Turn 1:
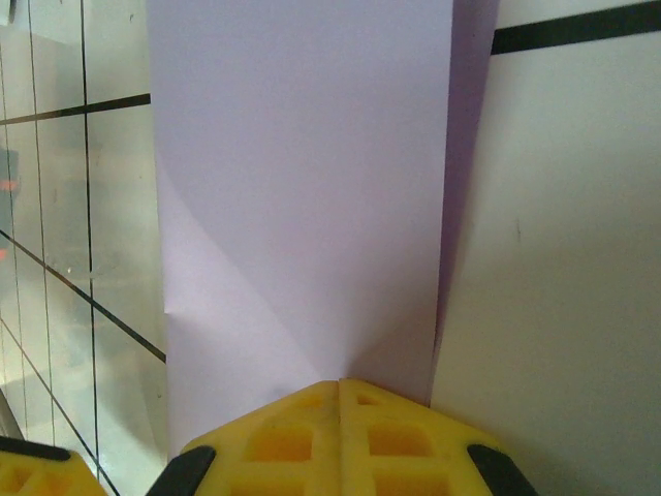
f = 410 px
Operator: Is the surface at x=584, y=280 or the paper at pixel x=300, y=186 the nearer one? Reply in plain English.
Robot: Weighing the surface at x=584, y=280 against the paper at pixel x=300, y=186 for camera distance, the nearer is the surface at x=584, y=280.
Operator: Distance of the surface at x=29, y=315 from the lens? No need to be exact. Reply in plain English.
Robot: In camera coordinates, the surface at x=29, y=315 has a depth of 33 centimetres.
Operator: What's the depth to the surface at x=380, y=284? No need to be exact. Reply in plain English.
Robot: The photo places the surface at x=380, y=284 at a depth of 9 centimetres.
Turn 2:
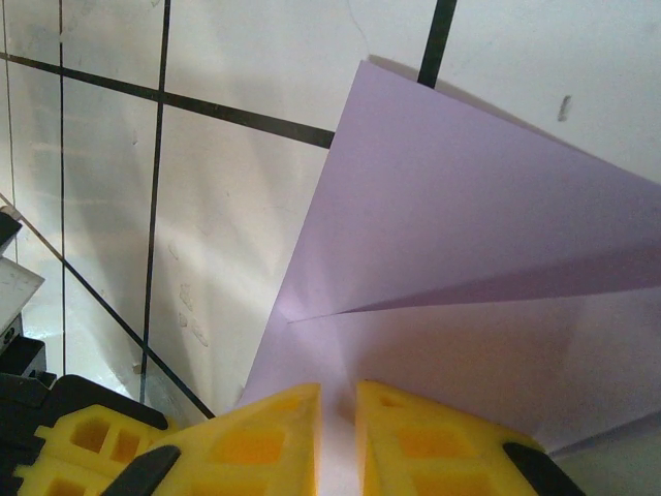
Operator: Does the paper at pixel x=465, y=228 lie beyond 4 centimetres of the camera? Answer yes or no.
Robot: Yes
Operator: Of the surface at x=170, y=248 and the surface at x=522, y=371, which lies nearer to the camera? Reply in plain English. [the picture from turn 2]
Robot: Depth-wise, of the surface at x=170, y=248 and the surface at x=522, y=371, the nearer is the surface at x=522, y=371.
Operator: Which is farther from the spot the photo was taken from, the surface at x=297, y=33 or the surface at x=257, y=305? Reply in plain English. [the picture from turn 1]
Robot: As for the surface at x=297, y=33 and the surface at x=257, y=305, the farther away is the surface at x=257, y=305.
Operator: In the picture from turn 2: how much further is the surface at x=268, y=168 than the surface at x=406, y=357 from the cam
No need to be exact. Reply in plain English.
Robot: Relative to the camera, the surface at x=268, y=168 is deeper than the surface at x=406, y=357 by 2 centimetres.
